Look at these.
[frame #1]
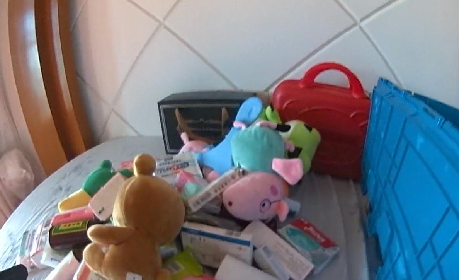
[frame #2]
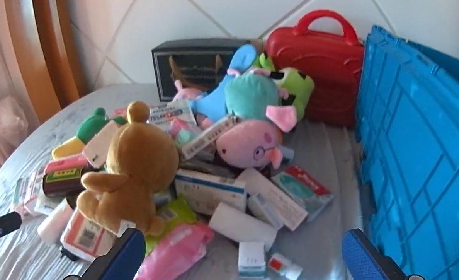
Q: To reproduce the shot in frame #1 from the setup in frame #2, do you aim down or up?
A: up
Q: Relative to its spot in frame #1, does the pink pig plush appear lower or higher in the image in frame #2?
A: higher
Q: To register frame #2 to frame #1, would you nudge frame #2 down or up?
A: down
